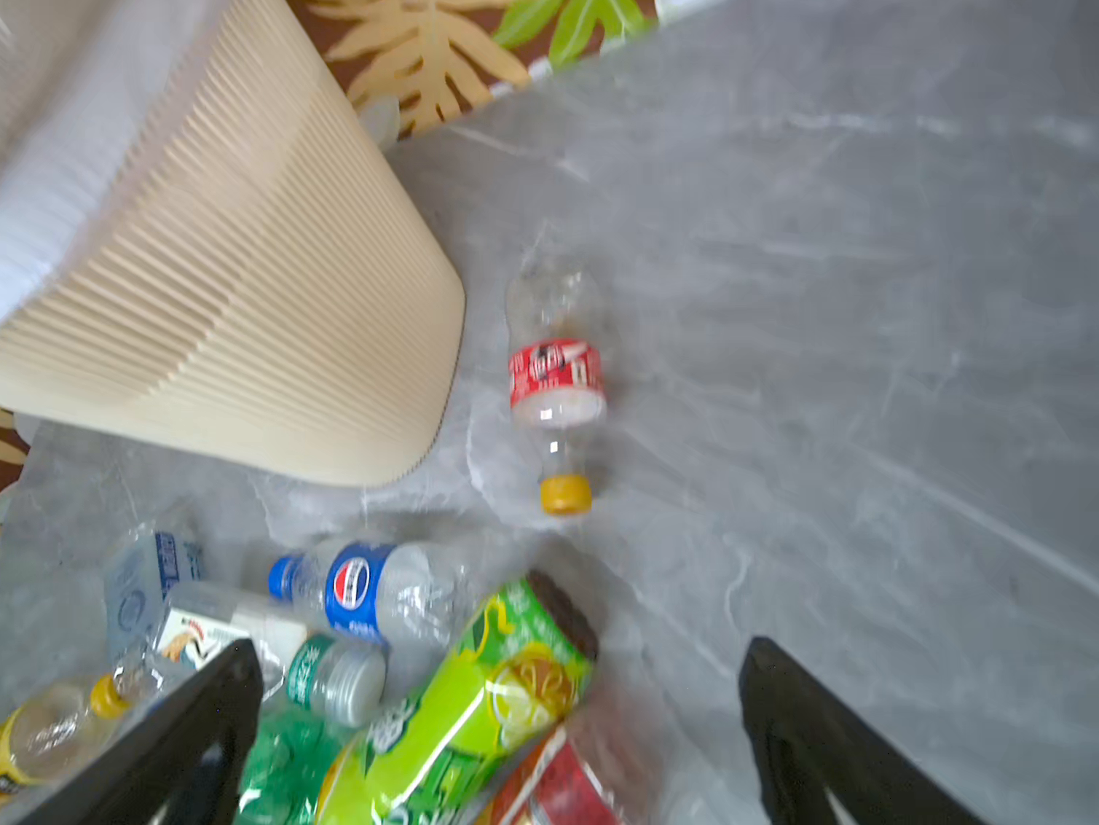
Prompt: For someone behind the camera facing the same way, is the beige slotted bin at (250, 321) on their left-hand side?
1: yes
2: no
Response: 1

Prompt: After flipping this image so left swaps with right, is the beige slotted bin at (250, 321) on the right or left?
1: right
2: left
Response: 1

